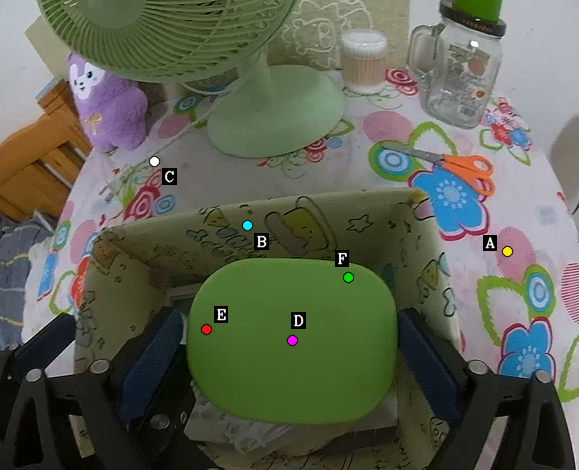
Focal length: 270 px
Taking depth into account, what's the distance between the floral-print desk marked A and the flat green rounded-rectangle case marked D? 0.213 meters.
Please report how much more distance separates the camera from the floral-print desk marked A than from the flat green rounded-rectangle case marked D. 0.079 meters.
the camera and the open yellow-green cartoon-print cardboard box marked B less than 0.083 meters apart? No.
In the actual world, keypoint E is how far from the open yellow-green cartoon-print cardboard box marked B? 0.056 meters.
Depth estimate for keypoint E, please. 0.104 meters.
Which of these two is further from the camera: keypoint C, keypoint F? Keypoint C.
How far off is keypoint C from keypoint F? 0.307 meters.
